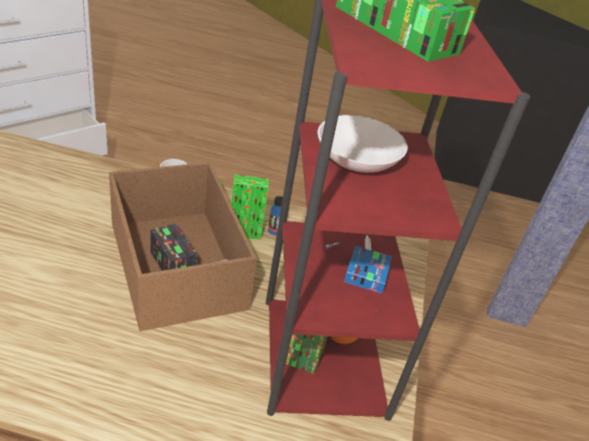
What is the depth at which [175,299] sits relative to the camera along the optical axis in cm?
135.1

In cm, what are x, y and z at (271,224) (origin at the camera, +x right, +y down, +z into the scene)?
(-6.4, 1.1, 167.8)

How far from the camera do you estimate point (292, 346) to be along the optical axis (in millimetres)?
1308

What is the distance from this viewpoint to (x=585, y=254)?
286.9cm

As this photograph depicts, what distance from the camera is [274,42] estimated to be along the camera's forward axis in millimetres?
4214

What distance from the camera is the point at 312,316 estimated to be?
44.53 inches

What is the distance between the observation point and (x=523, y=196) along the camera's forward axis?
3.145 m

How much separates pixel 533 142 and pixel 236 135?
4.863ft

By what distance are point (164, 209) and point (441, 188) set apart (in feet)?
2.781

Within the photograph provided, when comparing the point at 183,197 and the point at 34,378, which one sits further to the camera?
the point at 183,197

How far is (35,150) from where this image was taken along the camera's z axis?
6.032 ft

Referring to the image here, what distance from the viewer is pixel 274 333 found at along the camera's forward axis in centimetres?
141.1

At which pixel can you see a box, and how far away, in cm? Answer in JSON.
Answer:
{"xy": [249, 203], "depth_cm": 159.3}

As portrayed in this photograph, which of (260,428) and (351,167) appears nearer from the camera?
(351,167)

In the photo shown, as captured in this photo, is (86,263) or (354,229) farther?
(86,263)

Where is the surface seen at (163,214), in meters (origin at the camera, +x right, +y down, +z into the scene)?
(-0.355, -0.016, 1.669)

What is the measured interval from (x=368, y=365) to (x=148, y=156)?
1926 mm

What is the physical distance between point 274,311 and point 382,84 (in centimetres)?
78.7
